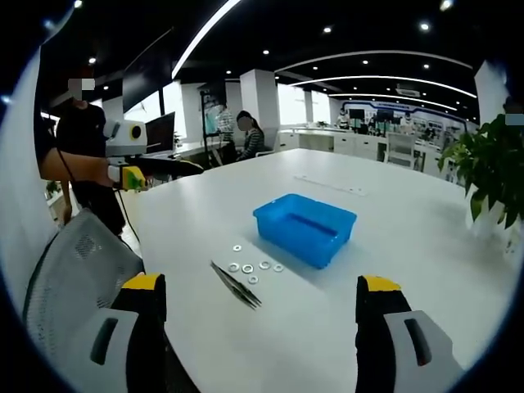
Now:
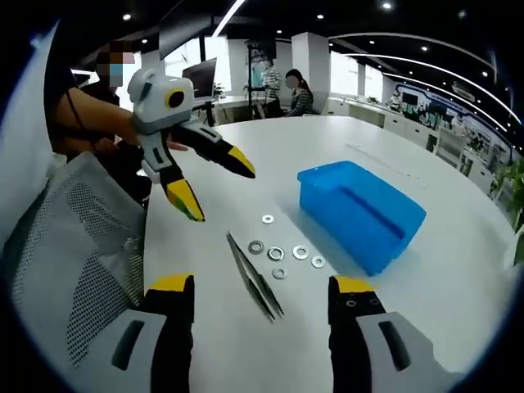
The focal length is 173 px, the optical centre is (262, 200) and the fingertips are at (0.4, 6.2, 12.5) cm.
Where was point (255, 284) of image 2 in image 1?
[237, 289]
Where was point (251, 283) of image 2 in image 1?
[235, 289]
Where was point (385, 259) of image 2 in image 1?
[327, 256]
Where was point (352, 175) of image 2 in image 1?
[295, 203]
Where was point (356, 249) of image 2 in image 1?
[303, 253]
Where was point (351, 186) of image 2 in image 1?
[295, 211]
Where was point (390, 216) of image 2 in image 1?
[328, 225]
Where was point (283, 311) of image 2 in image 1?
[261, 301]
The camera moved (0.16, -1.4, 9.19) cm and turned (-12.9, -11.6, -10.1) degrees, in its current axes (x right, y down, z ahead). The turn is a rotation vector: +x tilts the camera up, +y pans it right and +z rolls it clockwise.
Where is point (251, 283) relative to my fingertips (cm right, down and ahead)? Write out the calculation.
Same point in image 1: (235, 289)
Lens distortion: too large to triangulate
Depth by eye: about 16.3 cm
Right of the camera: about -1.1 cm
Down from the camera: about 8.6 cm
Offset = (right, down, depth) - fingertips = (-1.1, 8.6, 16.3) - (0.4, 6.2, 12.5) = (-1.5, 2.4, 3.8) cm
Is that point where the fingertips would close? no
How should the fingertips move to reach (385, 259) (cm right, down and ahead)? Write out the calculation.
Same point in image 1: (327, 256)
Lens distortion: too large to triangulate
Depth by eye: about 13.4 cm
Right of the camera: about 12.2 cm
Down from the camera: about 6.0 cm
Offset = (right, down, depth) - fingertips = (12.2, 6.0, 13.4) - (0.4, 6.2, 12.5) = (11.8, -0.2, 0.9) cm
Is that point where the fingertips would close? no
